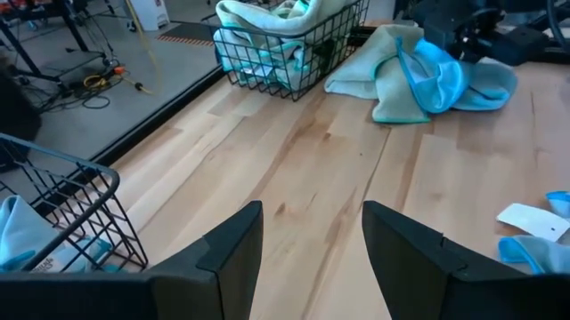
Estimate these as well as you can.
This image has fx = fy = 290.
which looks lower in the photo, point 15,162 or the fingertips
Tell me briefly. The fingertips are lower in the photo.
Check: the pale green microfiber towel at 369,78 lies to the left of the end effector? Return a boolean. false
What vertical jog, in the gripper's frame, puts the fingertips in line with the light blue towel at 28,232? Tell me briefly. You'd move 0.103 m down.
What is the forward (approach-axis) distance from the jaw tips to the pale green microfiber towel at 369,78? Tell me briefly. The pale green microfiber towel at 369,78 is 0.379 m ahead.
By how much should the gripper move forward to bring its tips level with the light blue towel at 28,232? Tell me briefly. 0.140 m or so.
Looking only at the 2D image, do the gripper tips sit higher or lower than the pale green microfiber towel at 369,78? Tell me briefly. The gripper tips are lower in the 2D image.
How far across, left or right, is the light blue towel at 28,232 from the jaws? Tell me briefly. Roughly 0.261 m to the left.
